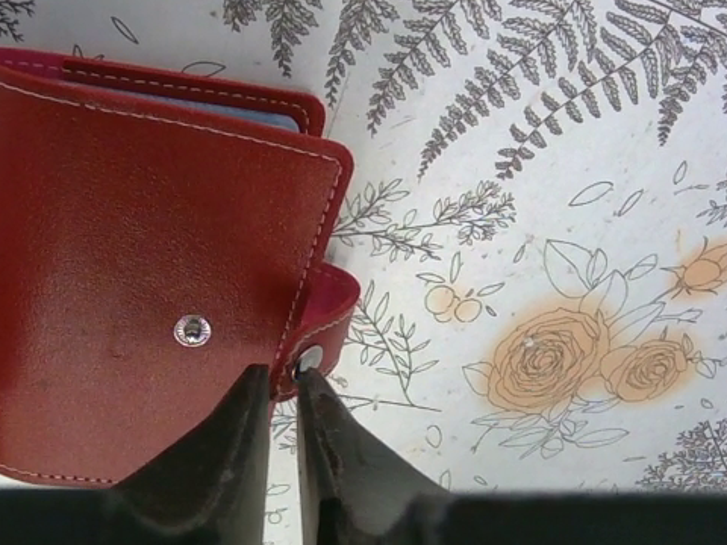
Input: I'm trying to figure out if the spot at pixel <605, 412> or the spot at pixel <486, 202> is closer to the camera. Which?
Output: The spot at pixel <486, 202>.
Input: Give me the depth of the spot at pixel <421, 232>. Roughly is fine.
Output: 179 mm.
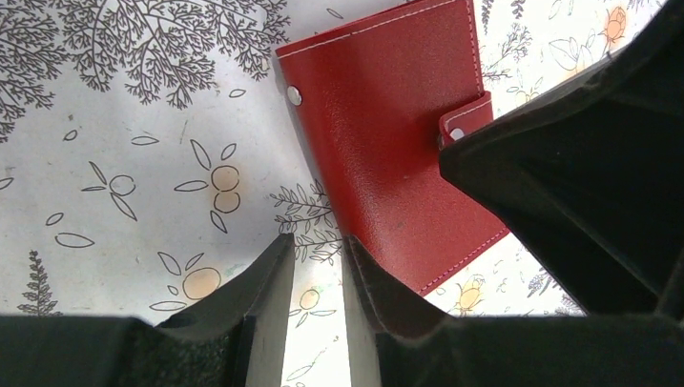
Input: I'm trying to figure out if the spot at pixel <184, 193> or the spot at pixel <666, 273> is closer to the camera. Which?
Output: The spot at pixel <666, 273>.
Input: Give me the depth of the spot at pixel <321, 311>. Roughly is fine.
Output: 164 mm.
